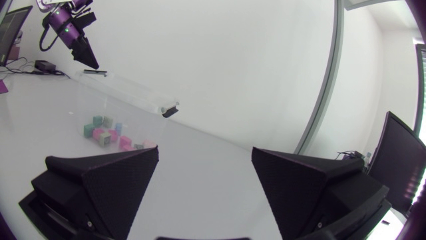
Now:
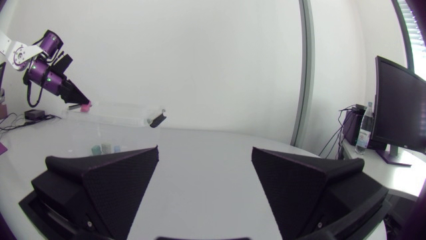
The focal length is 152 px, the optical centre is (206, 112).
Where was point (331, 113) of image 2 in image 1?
[329, 152]
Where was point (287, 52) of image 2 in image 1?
[306, 80]
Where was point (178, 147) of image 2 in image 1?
[177, 140]
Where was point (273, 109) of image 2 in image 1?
[277, 131]
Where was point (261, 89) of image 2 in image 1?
[272, 108]
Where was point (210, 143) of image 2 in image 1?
[208, 146]
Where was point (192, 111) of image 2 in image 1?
[199, 110]
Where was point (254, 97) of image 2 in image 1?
[263, 114]
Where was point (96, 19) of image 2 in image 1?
out of view
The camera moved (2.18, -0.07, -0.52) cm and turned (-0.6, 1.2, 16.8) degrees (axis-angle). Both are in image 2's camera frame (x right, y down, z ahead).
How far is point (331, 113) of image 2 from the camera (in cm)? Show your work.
Same point in image 1: (329, 152)
Lens distortion: too large to triangulate
Depth ≈ 92.4 cm
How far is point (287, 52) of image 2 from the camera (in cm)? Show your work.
Same point in image 1: (306, 80)
Lens distortion: too large to triangulate
Depth ≈ 78.8 cm
